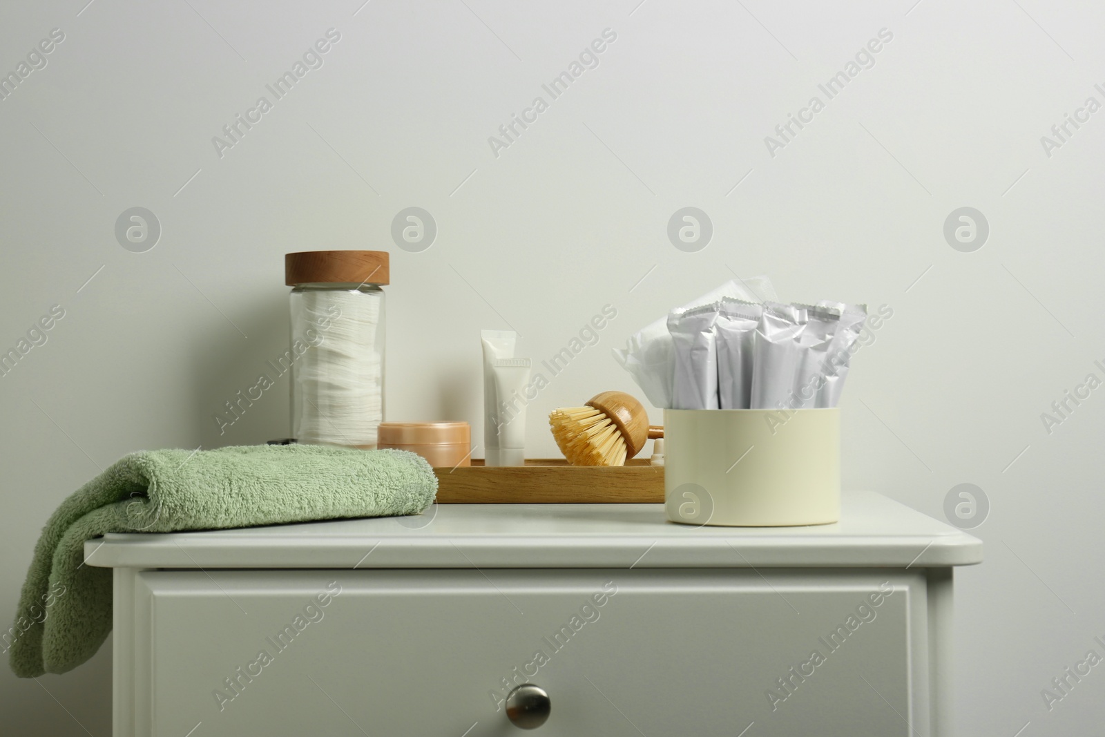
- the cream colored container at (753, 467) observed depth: 82.3 cm
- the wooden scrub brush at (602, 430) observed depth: 100.2 cm
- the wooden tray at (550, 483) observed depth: 97.4 cm
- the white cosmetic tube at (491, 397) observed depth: 104.5 cm
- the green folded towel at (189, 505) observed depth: 78.0 cm
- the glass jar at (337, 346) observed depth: 100.5 cm
